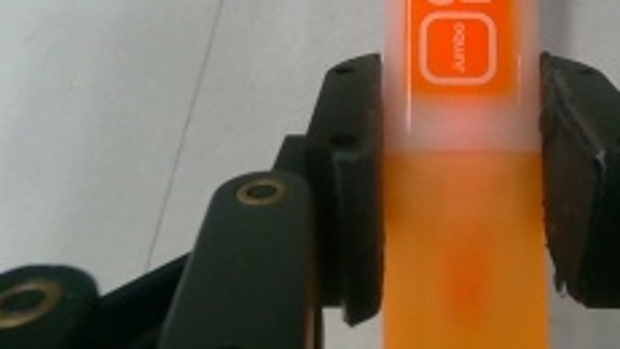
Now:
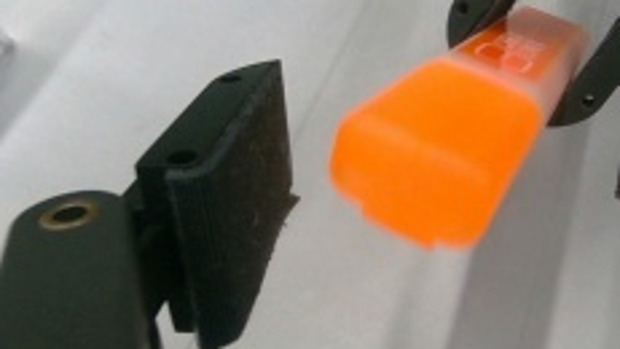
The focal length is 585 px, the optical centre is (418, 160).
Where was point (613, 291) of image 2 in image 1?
out of view
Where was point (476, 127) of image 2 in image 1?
moved
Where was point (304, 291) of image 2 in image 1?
hidden
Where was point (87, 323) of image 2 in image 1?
on the gripper
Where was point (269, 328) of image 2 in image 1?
hidden
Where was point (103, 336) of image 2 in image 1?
on the gripper
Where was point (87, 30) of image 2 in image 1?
out of view
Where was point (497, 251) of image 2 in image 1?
hidden
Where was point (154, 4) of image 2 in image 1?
out of view
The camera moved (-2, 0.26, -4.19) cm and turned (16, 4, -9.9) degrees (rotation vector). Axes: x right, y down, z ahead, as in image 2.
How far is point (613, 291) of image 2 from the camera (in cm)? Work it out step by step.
Same point in image 1: out of view, so can't triangulate
Depth by eye ≈ 18.4 cm
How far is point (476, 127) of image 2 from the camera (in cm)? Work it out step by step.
Same point in image 1: it moved, so can't triangulate
Depth by eye ≈ 9.5 cm
